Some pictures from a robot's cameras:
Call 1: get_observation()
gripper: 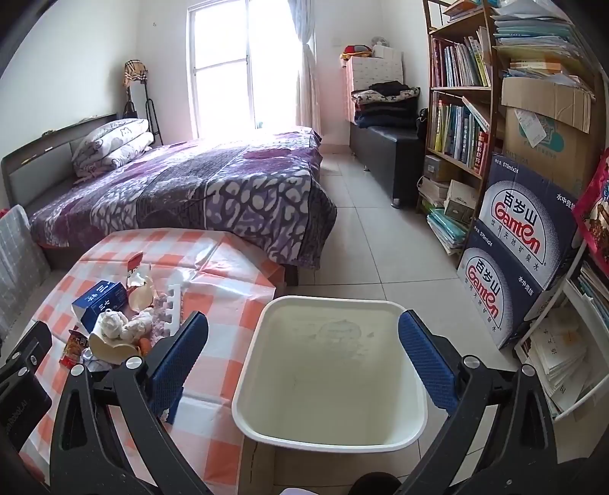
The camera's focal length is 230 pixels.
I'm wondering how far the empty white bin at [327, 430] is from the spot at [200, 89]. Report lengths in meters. 3.072 metres.
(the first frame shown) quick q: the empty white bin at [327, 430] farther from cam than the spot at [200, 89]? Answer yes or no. No.
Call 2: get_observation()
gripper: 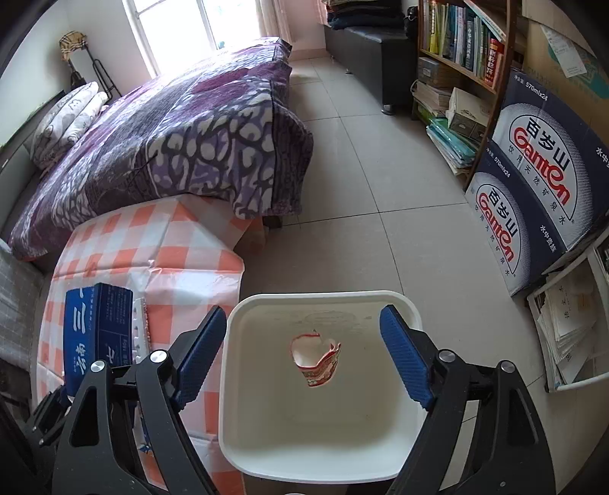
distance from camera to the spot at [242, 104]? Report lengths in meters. 0.388 metres.
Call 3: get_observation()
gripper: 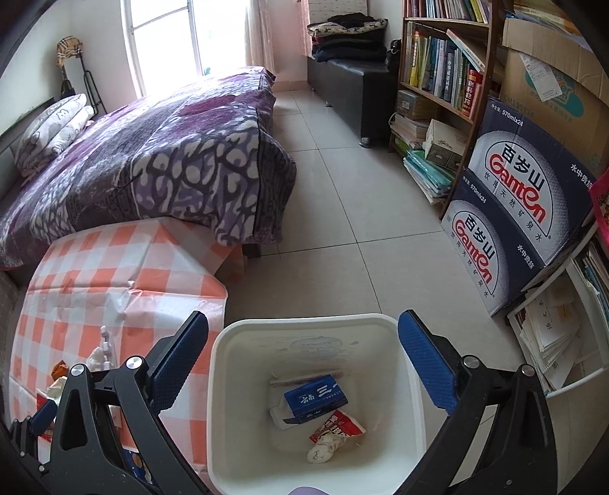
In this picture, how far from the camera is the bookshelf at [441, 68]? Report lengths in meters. 0.529 metres.
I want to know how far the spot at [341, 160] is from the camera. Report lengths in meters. 0.974 metres.
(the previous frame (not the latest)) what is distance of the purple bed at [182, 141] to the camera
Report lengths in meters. 0.383 metres.
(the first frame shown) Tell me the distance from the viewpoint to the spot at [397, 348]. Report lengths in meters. 0.323 metres.
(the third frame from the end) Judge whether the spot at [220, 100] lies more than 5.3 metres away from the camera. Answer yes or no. No.
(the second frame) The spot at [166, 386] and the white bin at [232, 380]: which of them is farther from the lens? The white bin at [232, 380].
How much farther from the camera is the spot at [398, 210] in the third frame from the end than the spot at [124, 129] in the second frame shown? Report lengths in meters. 0.707 metres.
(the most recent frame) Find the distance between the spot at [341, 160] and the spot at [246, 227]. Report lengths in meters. 0.684 metres.
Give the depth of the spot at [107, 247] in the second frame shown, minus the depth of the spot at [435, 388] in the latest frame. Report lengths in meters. 0.292 metres.
